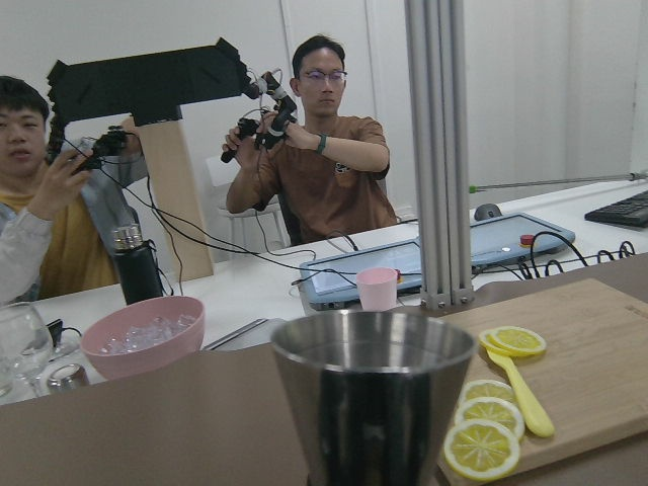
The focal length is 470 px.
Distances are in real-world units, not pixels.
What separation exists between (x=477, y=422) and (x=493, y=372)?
0.09 m

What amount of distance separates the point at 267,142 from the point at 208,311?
490mm

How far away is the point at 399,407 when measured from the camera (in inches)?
7.41

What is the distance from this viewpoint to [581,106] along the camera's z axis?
94.28 inches

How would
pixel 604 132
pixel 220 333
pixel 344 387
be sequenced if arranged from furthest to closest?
pixel 604 132, pixel 220 333, pixel 344 387

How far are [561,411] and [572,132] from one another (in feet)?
8.06

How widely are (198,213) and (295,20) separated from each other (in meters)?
1.58

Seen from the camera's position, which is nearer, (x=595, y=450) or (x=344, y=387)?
(x=344, y=387)

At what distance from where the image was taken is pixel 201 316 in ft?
2.52

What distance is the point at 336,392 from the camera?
0.19 meters

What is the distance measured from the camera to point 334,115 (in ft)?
5.32

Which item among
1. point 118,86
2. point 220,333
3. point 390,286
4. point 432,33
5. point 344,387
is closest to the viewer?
point 344,387

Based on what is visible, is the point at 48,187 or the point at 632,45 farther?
the point at 632,45

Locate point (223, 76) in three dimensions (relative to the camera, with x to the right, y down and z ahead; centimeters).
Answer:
(-23.5, -39.2, 109.0)

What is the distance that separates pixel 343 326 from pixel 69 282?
1330 mm

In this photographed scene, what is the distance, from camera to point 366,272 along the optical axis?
0.89 m

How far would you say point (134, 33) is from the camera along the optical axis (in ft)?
7.21

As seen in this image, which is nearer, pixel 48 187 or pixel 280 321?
pixel 280 321

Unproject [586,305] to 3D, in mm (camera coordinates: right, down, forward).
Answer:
(325, 74, 583)

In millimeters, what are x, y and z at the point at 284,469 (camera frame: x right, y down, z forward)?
(-37, 202, 425)

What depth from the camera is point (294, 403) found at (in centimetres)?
22.5

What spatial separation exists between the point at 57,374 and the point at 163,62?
68.9 cm

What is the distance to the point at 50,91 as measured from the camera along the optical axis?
3.410ft
